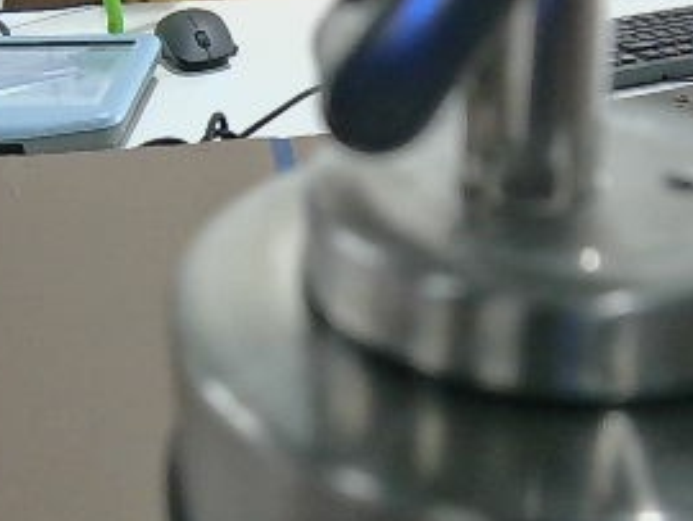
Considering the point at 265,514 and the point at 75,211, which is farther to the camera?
the point at 75,211

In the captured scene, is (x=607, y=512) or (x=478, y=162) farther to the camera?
(x=478, y=162)

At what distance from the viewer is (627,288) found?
154mm

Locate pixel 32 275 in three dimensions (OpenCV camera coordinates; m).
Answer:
(-0.130, 0.006, 0.496)

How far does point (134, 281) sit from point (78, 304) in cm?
2.7

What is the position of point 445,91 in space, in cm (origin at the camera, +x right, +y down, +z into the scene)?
(1.2, -2.1, 14.4)

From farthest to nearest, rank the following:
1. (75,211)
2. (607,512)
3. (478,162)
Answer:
(75,211) → (478,162) → (607,512)

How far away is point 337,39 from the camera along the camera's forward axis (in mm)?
148

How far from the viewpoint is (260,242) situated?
0.634 feet

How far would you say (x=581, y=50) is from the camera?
0.16 m

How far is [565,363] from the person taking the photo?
15.4cm

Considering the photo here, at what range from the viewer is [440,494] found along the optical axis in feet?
0.49

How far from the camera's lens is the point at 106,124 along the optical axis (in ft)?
2.82

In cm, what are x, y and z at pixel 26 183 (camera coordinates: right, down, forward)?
(-15.6, -3.8, 58.4)

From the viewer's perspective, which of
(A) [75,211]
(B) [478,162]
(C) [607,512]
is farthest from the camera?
(A) [75,211]

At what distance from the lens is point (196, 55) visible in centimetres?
104.4

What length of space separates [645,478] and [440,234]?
0.138 feet

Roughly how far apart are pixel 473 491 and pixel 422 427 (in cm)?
1.2

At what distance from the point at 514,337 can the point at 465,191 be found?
0.03 meters

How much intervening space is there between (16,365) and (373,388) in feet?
0.98

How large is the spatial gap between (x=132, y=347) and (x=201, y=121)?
517mm

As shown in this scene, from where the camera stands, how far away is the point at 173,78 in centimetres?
102.0
